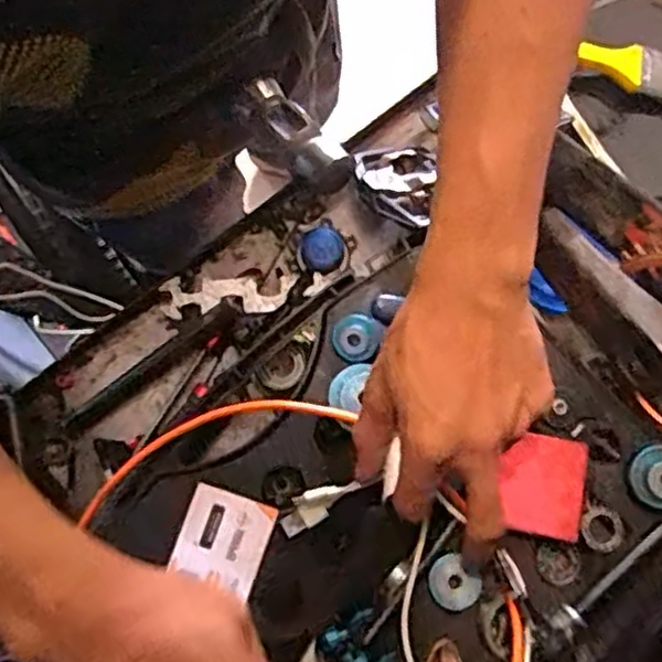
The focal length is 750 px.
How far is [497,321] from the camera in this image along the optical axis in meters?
0.388

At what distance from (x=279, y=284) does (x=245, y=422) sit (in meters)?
0.099

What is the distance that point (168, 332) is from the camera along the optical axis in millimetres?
533

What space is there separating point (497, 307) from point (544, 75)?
0.118 meters

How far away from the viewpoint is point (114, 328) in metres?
0.539

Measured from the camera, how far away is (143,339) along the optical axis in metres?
0.533

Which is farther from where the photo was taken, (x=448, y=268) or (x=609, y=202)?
(x=609, y=202)

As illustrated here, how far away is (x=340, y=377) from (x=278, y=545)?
4.06 inches

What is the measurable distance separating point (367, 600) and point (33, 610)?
0.198 metres

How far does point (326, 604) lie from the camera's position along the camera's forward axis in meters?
0.464

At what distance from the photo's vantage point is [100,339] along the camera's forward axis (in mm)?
536

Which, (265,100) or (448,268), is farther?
(265,100)

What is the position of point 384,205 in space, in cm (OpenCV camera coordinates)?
(3.5, -8.1, 48.1)

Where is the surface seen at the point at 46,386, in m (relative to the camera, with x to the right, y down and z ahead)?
(-0.197, 0.037, 0.527)

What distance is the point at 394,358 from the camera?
403 millimetres

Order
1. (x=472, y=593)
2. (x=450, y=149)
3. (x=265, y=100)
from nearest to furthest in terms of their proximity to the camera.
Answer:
(x=450, y=149)
(x=472, y=593)
(x=265, y=100)

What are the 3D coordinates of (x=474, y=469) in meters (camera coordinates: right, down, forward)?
(0.072, 0.068, 0.389)

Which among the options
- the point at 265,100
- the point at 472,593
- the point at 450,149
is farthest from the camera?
the point at 265,100

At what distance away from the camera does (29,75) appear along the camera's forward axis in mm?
321

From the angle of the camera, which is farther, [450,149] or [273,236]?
[273,236]

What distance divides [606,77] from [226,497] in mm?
397

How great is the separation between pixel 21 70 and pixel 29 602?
0.777 ft

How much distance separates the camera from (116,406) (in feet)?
1.726
